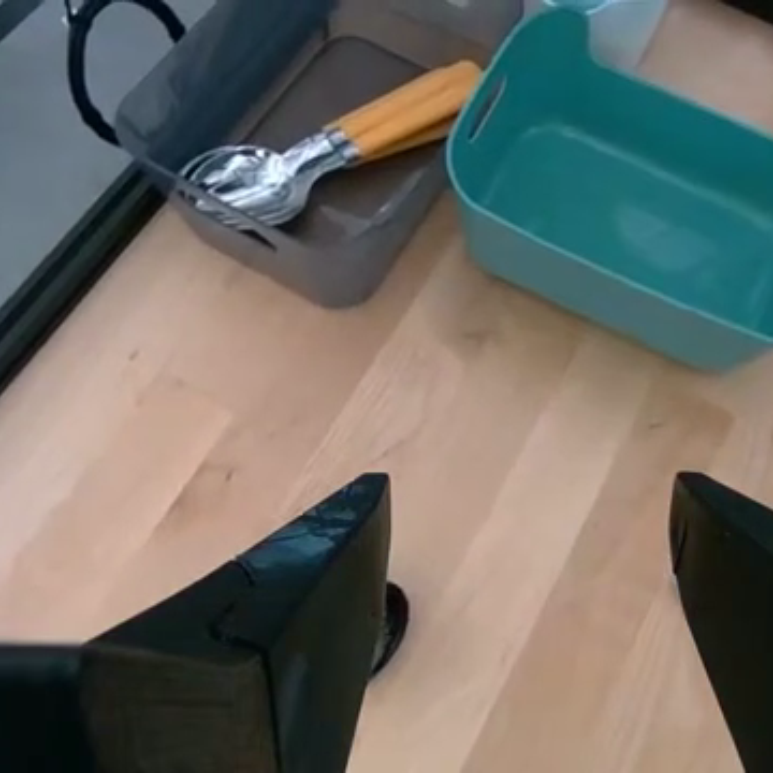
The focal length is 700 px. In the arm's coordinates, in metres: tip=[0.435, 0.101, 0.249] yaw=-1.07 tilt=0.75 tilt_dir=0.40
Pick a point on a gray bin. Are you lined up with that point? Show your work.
Gray bin: pixel (235, 86)
Spot straight below the gripper: (441, 631)
Gap right in the picture ~ -0.126 m
Gap up in the picture ~ 0.301 m
Picture right, in the arm's axes = (cos(yaw), sin(yaw)) = (cos(-1.07), sin(-1.07)) = (0.480, -0.877)
Picture up, in the arm's axes = (-sin(yaw), cos(yaw)) = (0.877, 0.480)
Move = gap right * picture right + gap up * picture up = -0.126 * (0.480, -0.877) + 0.301 * (0.877, 0.480) = (0.203, 0.255) m
Target = tip + move = (0.435, 0.101) + (0.203, 0.255) = (0.638, 0.356) m
Length of the move = sqrt(0.203**2 + 0.255**2) = 0.326 m
Lined up (within 0.02 m)? 0.326 >= 0.02, so no
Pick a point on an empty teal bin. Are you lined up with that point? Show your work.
Empty teal bin: pixel (662, 205)
Spot straight below the gripper: (441, 631)
Gap right in the picture ~ 0.132 m
Gap up in the picture ~ 0.245 m
Picture right, in the arm's axes = (cos(yaw), sin(yaw)) = (cos(-1.07), sin(-1.07)) = (0.480, -0.877)
Picture up, in the arm's axes = (-sin(yaw), cos(yaw)) = (0.877, 0.480)
Move = gap right * picture right + gap up * picture up = 0.132 * (0.480, -0.877) + 0.245 * (0.877, 0.480) = (0.278, 0.002) m
Target = tip + move = (0.435, 0.101) + (0.278, 0.002) = (0.713, 0.103) m
Length of the move = sqrt(0.278**2 + 0.002**2) = 0.278 m
Lined up (within 0.02 m)? 0.278 >= 0.02, so no
